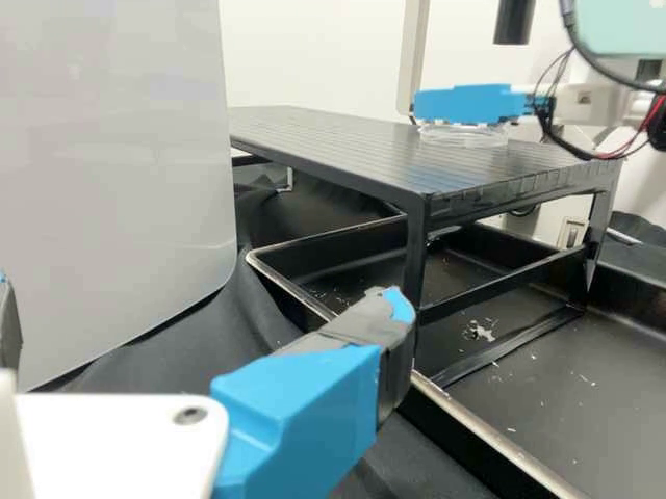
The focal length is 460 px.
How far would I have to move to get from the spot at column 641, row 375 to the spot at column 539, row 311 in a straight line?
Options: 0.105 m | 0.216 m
0.105 m
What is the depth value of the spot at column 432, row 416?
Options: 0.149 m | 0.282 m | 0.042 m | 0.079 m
0.282 m
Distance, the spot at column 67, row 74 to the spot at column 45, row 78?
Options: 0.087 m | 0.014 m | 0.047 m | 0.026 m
0.014 m
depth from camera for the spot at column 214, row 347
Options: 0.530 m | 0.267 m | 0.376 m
0.376 m
